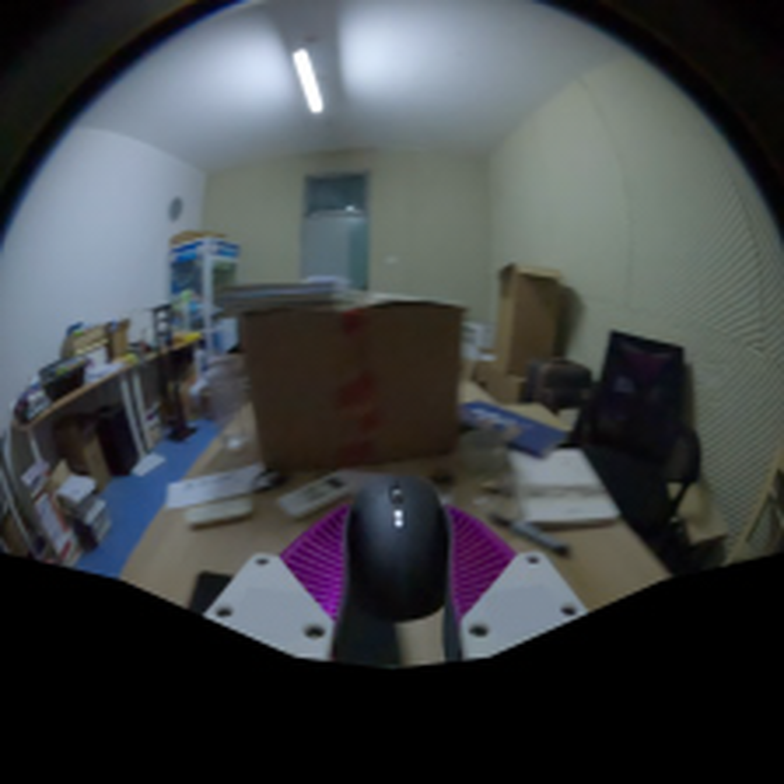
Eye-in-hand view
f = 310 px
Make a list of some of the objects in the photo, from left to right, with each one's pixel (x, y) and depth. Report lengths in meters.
white remote control: [222, 512], 0.411 m
white remote control: [309, 498], 0.463 m
brown cardboard box: [369, 383], 0.541 m
brown cardboard box: [488, 376], 2.502 m
black pen: [526, 530], 0.382 m
brown cardboard box: [530, 299], 1.938 m
blue book: [530, 435], 0.645 m
white paper stack: [558, 491], 0.454 m
black bag: [558, 383], 1.676 m

